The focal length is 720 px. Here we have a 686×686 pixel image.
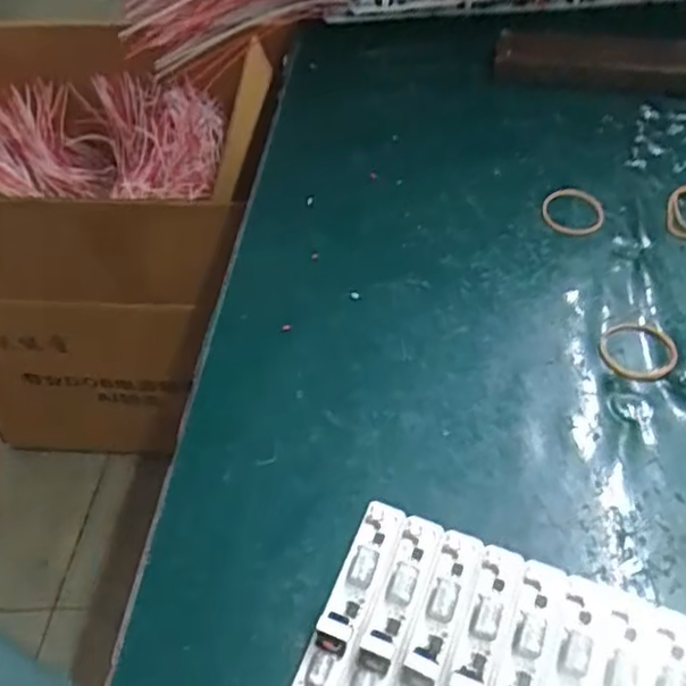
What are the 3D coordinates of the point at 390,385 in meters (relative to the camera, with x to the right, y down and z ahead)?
(0.020, 0.018, 0.307)

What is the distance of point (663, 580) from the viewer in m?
0.25

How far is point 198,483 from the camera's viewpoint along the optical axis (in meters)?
0.28

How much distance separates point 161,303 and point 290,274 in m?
0.49

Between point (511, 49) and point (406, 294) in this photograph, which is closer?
point (406, 294)

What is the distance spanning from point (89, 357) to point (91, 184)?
0.26m

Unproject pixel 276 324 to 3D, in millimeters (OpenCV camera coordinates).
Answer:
(-30, -9, 332)

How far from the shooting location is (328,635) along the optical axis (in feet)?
0.77

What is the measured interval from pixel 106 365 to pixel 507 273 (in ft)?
2.28

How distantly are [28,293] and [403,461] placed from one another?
0.66 meters

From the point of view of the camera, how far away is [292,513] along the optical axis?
27.5cm

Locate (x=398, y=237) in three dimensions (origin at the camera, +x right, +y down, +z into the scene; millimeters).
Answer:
(27, -51, 352)

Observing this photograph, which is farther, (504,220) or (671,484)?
(504,220)

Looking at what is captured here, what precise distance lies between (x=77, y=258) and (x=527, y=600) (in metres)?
0.63

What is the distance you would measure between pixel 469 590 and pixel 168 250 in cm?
55.0

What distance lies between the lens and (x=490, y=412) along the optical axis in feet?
0.97

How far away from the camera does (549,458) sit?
28.2 cm

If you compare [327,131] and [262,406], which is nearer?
[262,406]

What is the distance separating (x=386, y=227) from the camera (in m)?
0.35

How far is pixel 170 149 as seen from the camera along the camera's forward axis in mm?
886

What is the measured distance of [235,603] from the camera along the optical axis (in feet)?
0.84

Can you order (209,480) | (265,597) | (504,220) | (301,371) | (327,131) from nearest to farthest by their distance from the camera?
(265,597)
(209,480)
(301,371)
(504,220)
(327,131)

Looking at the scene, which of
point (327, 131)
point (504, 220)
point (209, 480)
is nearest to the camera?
point (209, 480)
